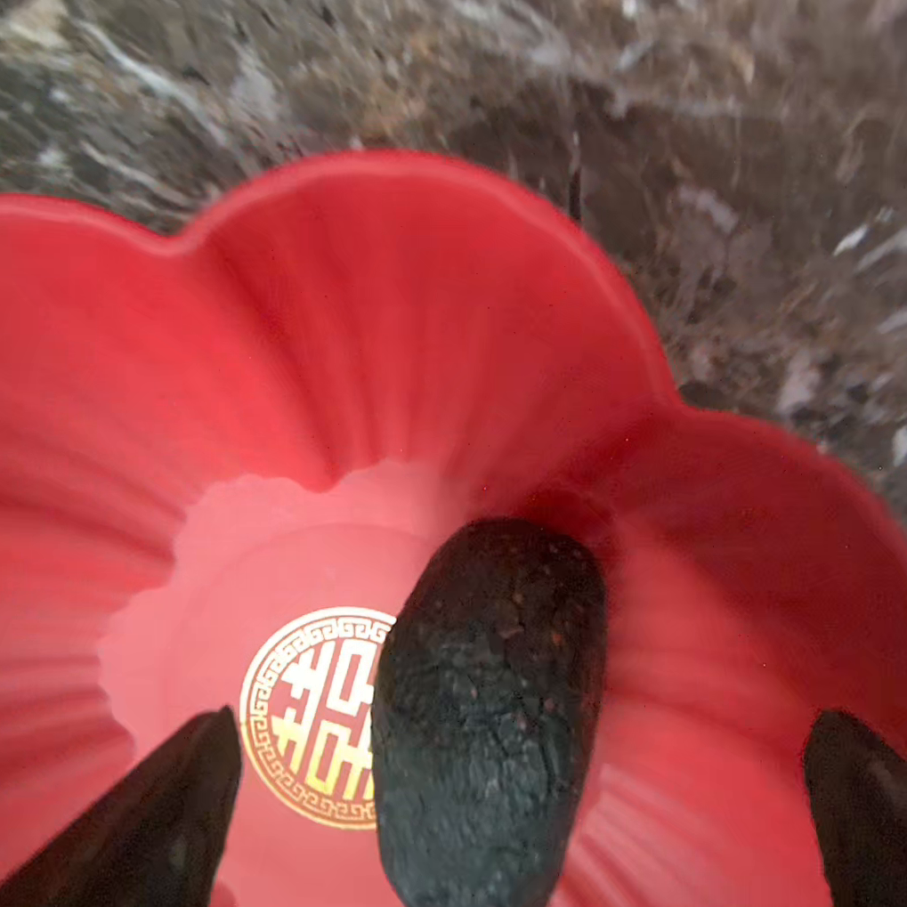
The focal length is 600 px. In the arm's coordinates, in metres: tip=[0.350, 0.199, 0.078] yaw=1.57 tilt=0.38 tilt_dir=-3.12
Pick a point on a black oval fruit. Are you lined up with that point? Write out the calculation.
Black oval fruit: at (490, 711)
Going straight down, the gripper lands at: (520, 694)
Error right in the picture ≈ -0.005 m
Error up in the picture ≈ -0.003 m
Picture right, in the arm's axes = (cos(yaw), sin(yaw)) = (cos(1.57), sin(1.57)) = (0.001, 1.000)
Picture up, in the arm's axes = (-sin(yaw), cos(yaw)) = (-1.000, 0.001)
Move = error right × picture right + error up × picture up = -0.005 × (0.001, 1.000) + (-0.003) × (-1.000, 0.001) = (0.003, -0.005) m
Goal = tip + move = (0.350, 0.199) + (0.003, -0.005) = (0.353, 0.194) m
Distance to move = √(0.003² + (-0.005)²) = 0.006 m
Lined up (within 0.02 m)? 0.006 < 0.02, so yes
